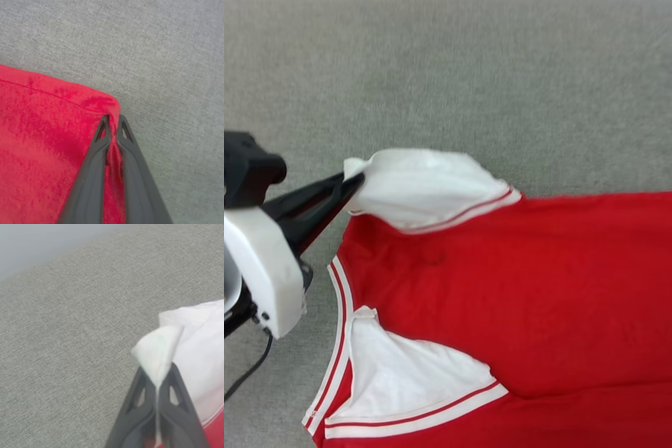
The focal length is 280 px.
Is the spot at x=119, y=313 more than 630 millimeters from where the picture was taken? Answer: nope
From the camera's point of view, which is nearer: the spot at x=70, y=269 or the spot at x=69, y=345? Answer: It looks like the spot at x=69, y=345 is nearer.
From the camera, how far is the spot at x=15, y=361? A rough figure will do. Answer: The camera is 287 millimeters from the spot at x=15, y=361.
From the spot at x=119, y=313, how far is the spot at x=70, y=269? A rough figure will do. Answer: They're about 103 millimeters apart.
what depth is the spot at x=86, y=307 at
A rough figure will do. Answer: The depth is 314 millimeters.
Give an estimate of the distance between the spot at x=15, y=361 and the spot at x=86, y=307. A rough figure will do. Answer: I get 89 millimeters.
